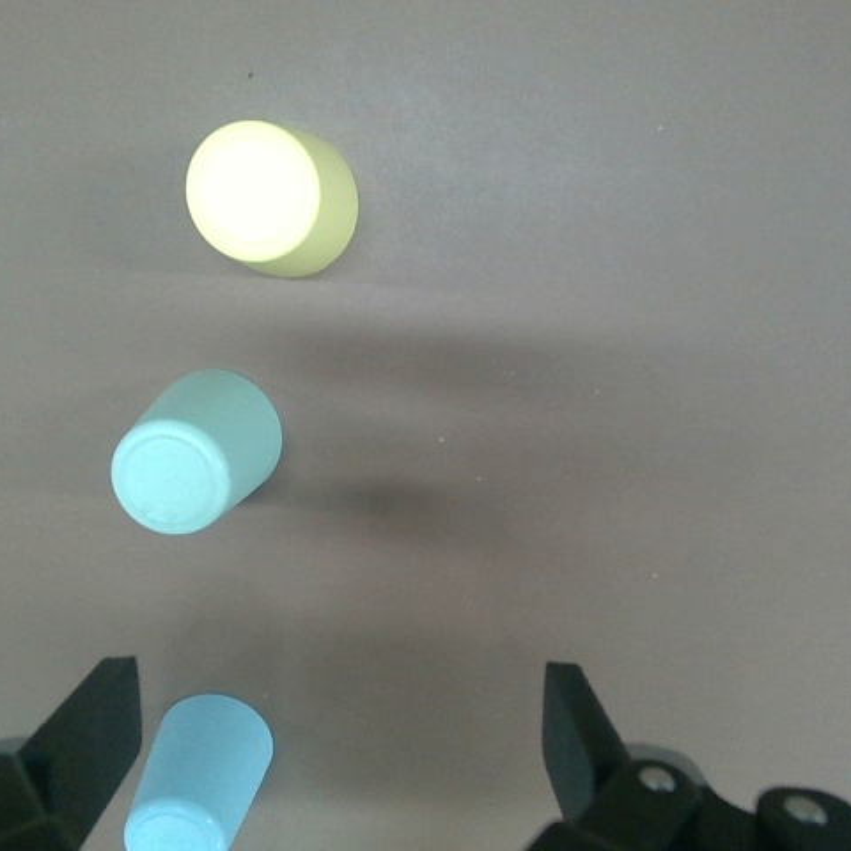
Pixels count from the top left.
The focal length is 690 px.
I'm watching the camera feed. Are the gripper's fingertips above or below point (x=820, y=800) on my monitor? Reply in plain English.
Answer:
In the 2D image, the gripper's fingertips are above point (x=820, y=800).
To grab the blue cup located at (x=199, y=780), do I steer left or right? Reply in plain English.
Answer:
Compared with the jaws, the blue cup located at (x=199, y=780) is off to the left.
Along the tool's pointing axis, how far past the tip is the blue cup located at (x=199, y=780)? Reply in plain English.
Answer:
Depth-wise, along the approach, the blue cup located at (x=199, y=780) lies in front of the fingers by 20 centimetres.
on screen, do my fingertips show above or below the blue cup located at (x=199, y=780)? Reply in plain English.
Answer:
In the camera image, the fingertips are above the blue cup located at (x=199, y=780).
